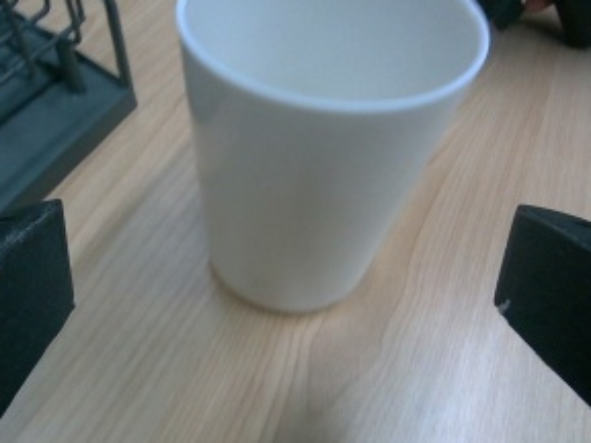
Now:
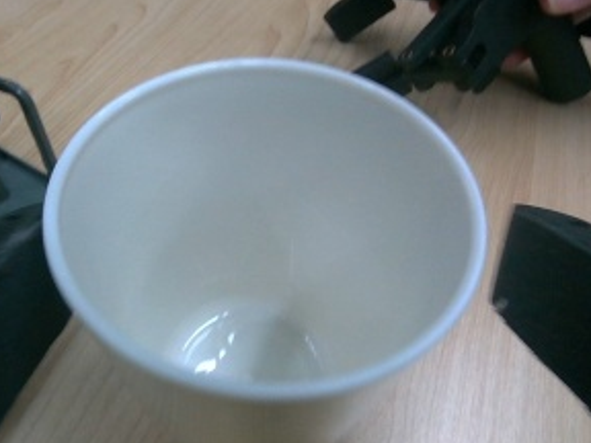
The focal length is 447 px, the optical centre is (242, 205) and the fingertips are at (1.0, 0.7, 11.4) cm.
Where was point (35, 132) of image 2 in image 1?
[115, 36]
